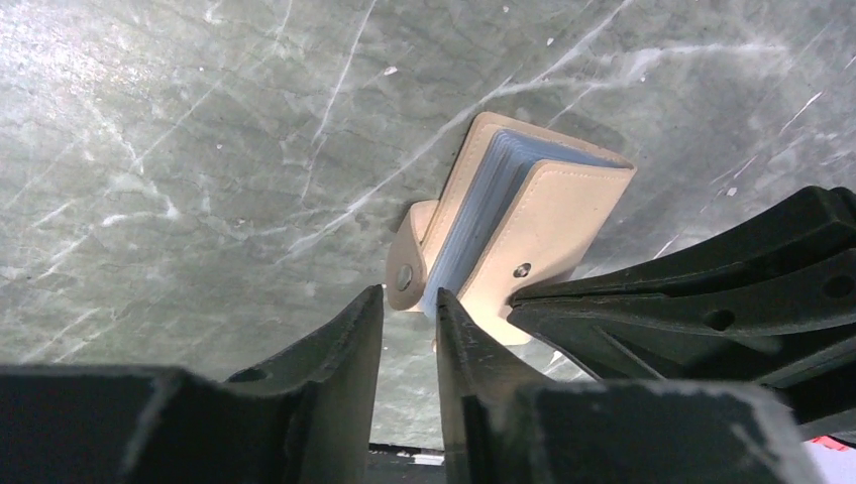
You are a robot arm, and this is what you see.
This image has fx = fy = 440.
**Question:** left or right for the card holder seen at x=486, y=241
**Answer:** right

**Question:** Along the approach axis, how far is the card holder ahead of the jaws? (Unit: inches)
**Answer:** 1.3

